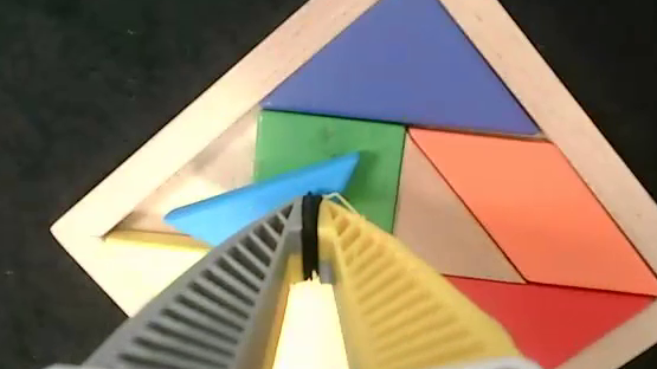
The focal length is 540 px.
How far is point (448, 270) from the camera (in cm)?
13.1
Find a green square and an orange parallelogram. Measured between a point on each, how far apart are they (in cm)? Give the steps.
Green square: pixel (328, 151), depth: about 12.5 cm
Orange parallelogram: pixel (528, 204), depth: about 12.5 cm
Gap across the image: about 4.8 cm
Depth gap = 12.5 - 12.5 = 0.0 cm
Total distance = sqrt(gap across the image^2 + depth gap^2) = sqrt(4.8^2 + 0.0^2) = 4.8 cm
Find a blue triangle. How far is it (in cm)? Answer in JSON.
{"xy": [404, 63], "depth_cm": 12.0}
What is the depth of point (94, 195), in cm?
12.7
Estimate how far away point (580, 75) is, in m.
0.121
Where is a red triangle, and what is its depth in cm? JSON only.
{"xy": [540, 319], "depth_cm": 13.1}
